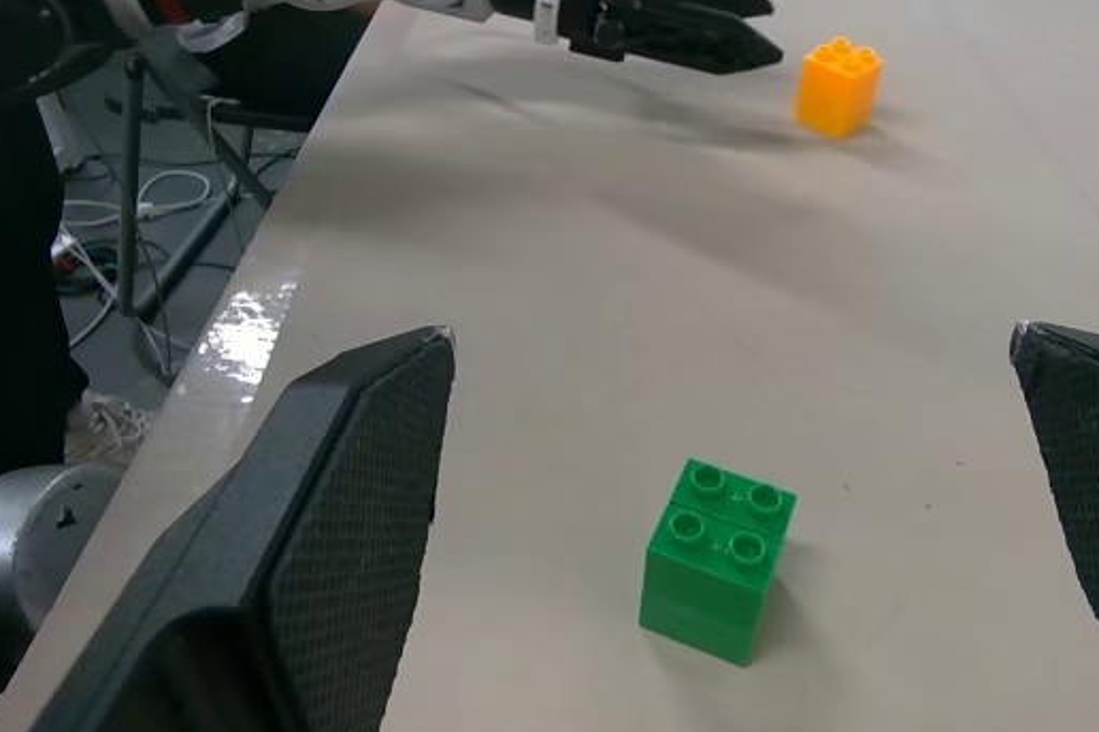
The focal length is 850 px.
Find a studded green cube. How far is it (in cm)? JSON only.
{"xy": [716, 543], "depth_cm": 20.6}
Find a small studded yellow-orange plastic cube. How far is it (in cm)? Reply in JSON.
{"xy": [844, 73], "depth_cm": 42.0}
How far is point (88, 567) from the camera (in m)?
0.228
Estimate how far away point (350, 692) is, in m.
0.068
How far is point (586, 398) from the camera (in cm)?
28.7
